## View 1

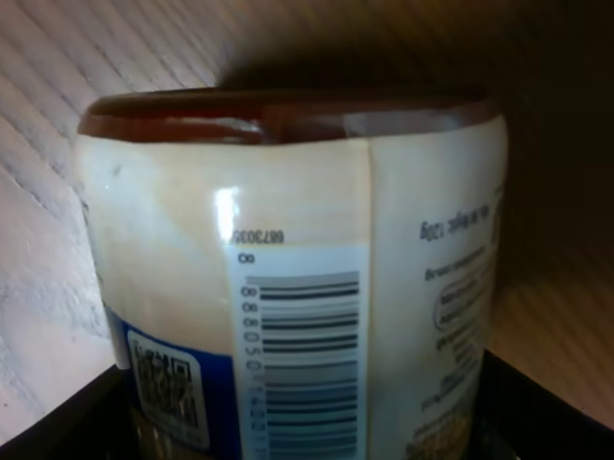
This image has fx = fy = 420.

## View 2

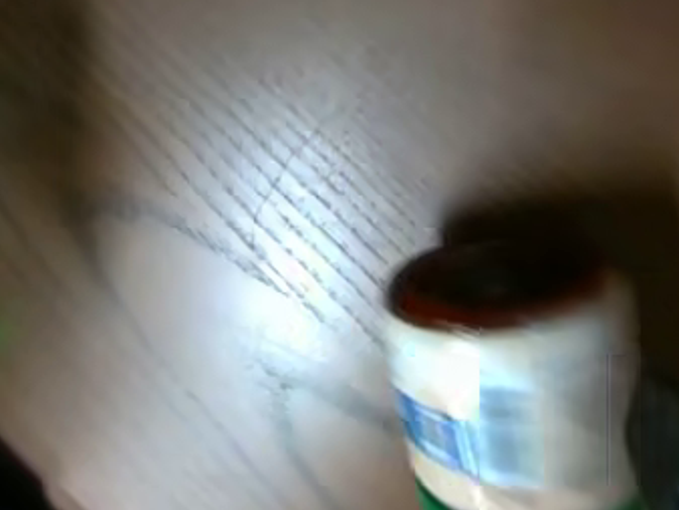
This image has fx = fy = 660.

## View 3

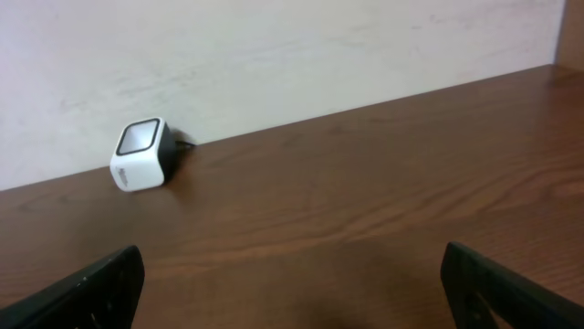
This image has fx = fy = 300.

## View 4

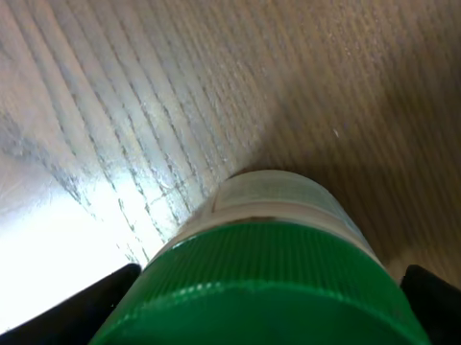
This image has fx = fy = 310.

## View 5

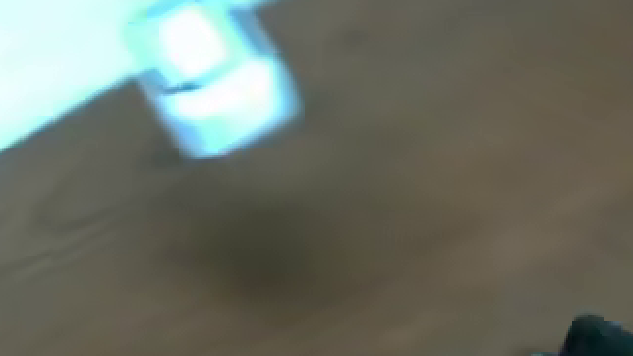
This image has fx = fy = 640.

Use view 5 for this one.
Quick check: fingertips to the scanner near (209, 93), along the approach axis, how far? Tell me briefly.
Approx. 386 millimetres.
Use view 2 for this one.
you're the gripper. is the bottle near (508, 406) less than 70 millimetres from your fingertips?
nope
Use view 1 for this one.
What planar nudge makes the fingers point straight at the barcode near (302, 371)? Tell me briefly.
2 millimetres right and 31 millimetres up.
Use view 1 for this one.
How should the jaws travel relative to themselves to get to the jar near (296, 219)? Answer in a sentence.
That's 1 millimetre right, 51 millimetres up and 26 millimetres back.
